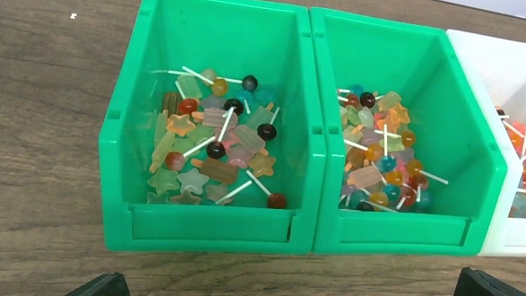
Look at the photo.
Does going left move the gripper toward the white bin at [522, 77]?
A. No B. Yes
A
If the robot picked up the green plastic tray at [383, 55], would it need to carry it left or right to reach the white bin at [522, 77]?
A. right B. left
A
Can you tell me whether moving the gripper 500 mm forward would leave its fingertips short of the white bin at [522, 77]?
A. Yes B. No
B
